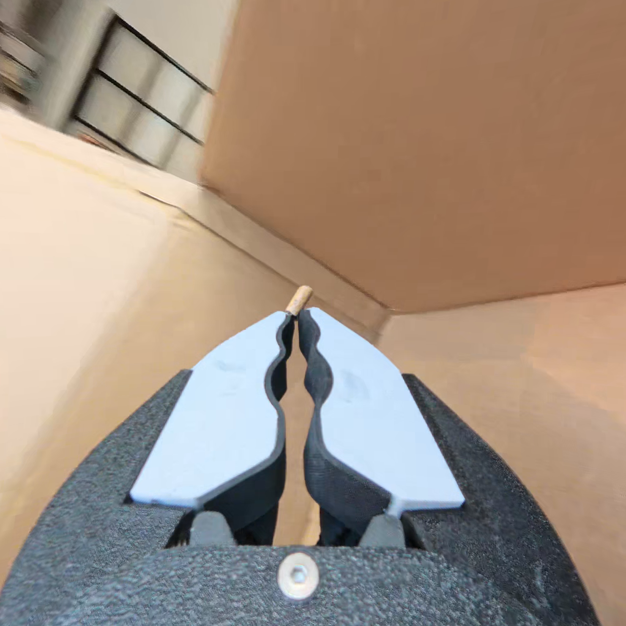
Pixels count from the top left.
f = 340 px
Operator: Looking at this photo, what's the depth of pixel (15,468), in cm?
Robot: 19.7 cm
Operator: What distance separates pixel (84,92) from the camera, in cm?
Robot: 325.1 cm
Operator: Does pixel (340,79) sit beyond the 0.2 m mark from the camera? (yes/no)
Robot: no
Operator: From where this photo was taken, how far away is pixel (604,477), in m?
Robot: 0.139 m
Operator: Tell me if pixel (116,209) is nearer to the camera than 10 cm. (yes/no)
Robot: no
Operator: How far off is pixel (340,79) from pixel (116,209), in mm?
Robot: 191 mm
